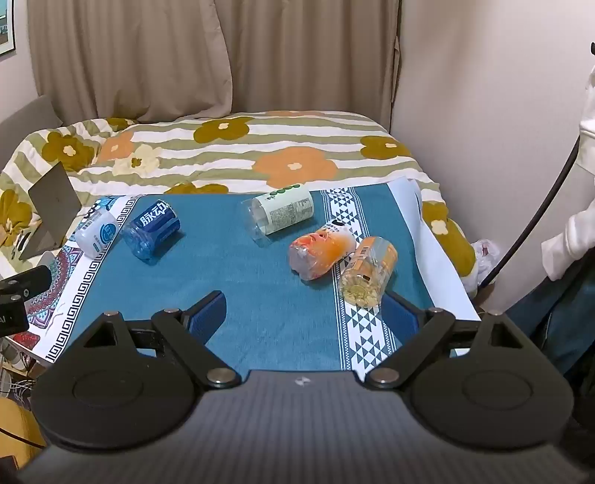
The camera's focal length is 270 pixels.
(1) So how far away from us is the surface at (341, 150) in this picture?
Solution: It's about 41.3 in away.
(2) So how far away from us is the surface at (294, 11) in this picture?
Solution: It's about 43.1 in away.
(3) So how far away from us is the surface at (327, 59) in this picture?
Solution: It's about 51.5 in away.
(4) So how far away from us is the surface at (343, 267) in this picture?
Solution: It's about 15.8 in away.
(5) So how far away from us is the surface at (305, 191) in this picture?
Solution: It's about 17.4 in away.
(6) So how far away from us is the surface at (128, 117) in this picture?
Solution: It's about 55.0 in away.
